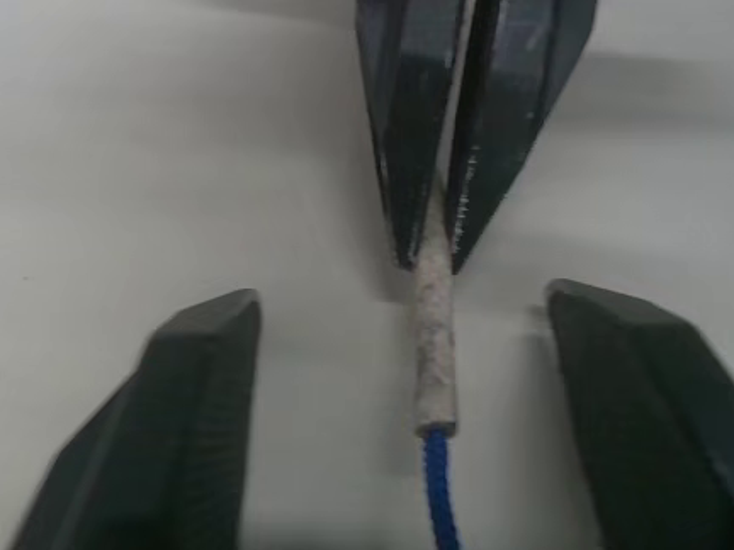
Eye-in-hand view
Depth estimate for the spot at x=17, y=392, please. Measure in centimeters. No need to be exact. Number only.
10
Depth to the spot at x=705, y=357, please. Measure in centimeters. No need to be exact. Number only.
7
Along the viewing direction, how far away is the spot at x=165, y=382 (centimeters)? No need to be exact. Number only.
7
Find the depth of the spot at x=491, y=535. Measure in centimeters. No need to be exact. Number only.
9
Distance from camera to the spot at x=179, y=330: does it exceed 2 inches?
Yep.
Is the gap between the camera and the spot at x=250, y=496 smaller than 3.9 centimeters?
Nope.
